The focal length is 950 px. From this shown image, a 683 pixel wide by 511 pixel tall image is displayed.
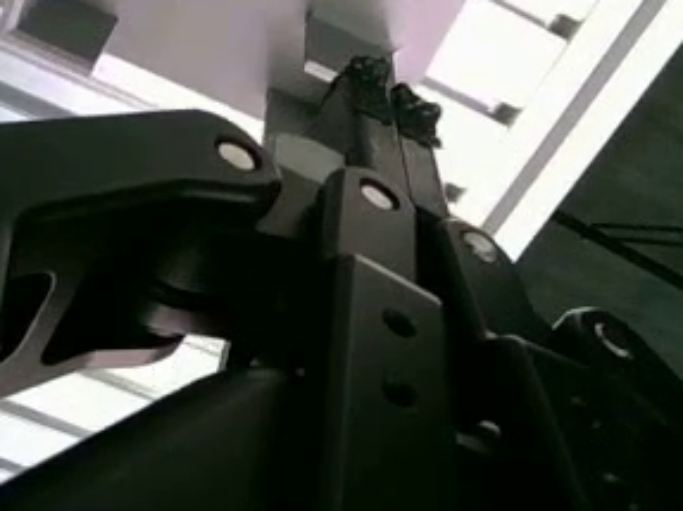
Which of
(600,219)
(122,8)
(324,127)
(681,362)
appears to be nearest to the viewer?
(324,127)

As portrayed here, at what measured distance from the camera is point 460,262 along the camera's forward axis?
0.121m

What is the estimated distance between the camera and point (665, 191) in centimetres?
136.7

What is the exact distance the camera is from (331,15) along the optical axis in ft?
1.085

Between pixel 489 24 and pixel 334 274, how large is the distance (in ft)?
0.857

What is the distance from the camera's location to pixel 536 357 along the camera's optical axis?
3.98 inches

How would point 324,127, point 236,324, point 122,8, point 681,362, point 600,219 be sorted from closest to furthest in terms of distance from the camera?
point 236,324 < point 324,127 < point 122,8 < point 600,219 < point 681,362

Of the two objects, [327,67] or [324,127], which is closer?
[324,127]

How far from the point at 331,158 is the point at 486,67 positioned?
0.224 metres

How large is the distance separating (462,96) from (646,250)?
1.092 meters

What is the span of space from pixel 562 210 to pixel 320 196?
1303 millimetres

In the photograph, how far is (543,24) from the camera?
0.341 metres

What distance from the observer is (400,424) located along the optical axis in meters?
0.082

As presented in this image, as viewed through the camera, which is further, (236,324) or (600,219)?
(600,219)

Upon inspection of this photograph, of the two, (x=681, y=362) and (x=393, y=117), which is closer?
(x=393, y=117)

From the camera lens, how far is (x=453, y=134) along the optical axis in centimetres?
36.6

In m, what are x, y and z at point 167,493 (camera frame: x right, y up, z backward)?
(-0.013, -0.018, -0.072)

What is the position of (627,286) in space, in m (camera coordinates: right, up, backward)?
(0.432, -0.045, -1.456)

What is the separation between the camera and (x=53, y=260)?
0.094m

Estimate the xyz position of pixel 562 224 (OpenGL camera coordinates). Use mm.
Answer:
(310, 45, -1341)

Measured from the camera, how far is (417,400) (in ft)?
0.281

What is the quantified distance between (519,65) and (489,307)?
25.0cm
